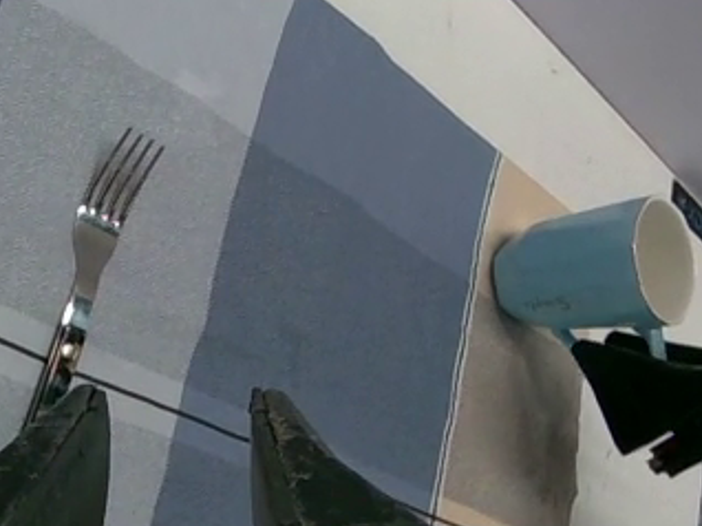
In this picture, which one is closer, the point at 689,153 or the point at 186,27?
the point at 186,27

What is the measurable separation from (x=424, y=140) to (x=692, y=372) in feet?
0.71

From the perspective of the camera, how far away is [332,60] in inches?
21.37

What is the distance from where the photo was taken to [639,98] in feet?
2.59

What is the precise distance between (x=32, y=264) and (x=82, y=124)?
7.5 cm

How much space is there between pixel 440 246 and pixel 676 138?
0.34 metres

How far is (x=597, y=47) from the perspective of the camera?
2.438 ft

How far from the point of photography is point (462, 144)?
2.068ft

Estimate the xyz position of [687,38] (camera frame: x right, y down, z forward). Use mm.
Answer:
(252, -169, 717)

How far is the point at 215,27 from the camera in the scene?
1.565 feet

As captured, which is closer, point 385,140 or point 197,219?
point 197,219

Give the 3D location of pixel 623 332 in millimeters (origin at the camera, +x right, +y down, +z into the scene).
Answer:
(180, 48, 614)

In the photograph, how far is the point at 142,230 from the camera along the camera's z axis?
1.394 ft

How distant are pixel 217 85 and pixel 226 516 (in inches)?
9.07

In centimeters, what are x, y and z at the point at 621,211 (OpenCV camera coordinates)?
(16.8, -3.2, 58.3)

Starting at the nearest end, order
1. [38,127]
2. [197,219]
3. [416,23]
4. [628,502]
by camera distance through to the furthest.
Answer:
[38,127]
[197,219]
[416,23]
[628,502]

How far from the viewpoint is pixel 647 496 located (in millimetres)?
765

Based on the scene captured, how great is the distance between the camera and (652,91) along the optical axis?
0.78m

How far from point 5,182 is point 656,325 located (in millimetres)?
408

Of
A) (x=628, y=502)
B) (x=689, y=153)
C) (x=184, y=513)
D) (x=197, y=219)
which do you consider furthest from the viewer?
(x=689, y=153)

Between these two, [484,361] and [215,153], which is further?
[484,361]

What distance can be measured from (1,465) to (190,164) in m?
0.36

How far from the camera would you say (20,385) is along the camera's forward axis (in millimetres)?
367
